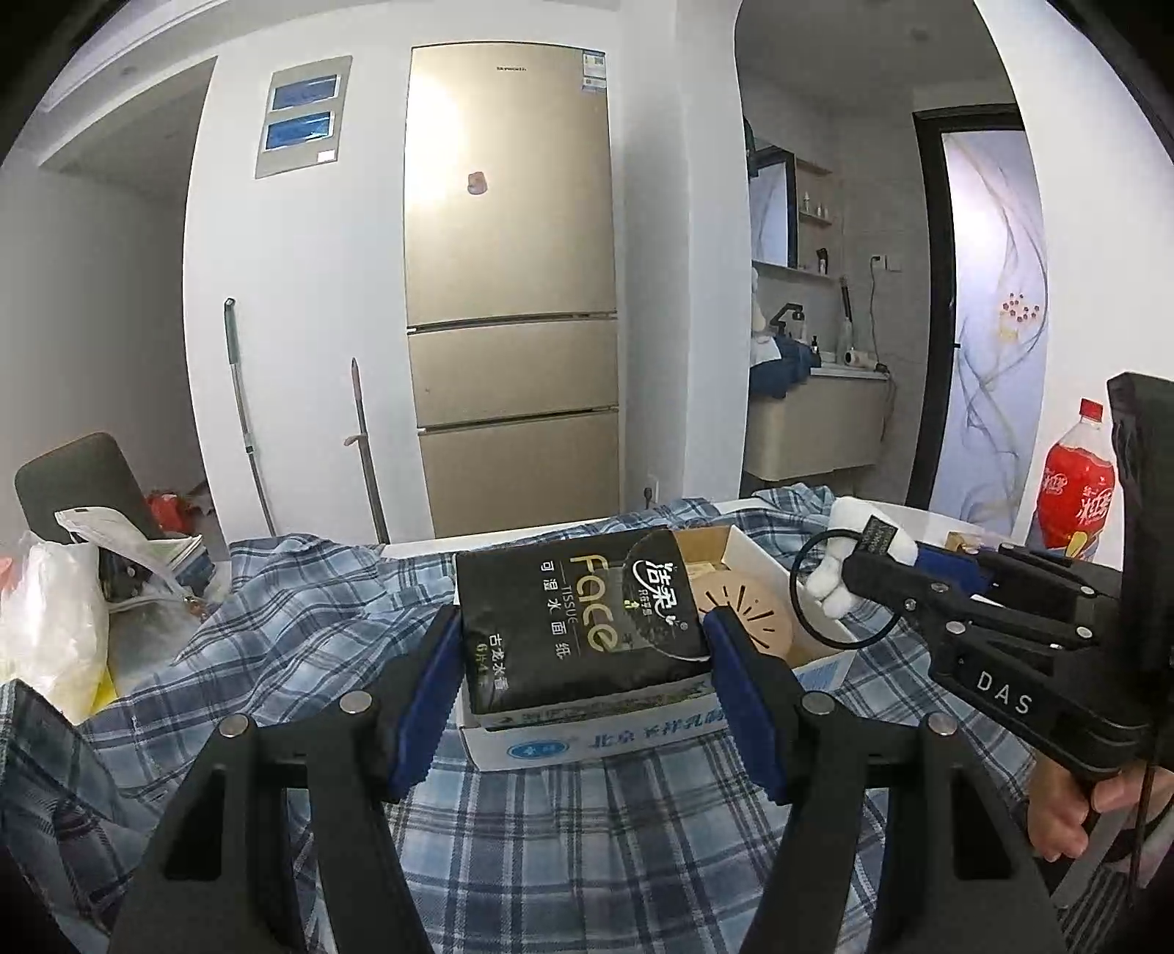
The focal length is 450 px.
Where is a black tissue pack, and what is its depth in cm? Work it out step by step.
Pixel: (580, 621)
Edges: (466, 637), (694, 601)
Size in pixels = √((694 − 466)² + (637 − 601)²) = 231 px
Physical size ≈ 6.2 cm
Depth = focal length × physical size ÷ size in pixels = 450 × 6.2 ÷ 231 = 12.1 cm
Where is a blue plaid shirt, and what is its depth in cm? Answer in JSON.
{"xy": [588, 845], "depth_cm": 16.6}
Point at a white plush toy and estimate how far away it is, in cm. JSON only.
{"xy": [834, 580], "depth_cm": 17.1}
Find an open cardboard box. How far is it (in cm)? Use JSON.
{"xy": [822, 665], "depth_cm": 23.1}
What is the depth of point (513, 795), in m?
0.197
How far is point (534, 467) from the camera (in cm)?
117.4
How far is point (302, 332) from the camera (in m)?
1.263
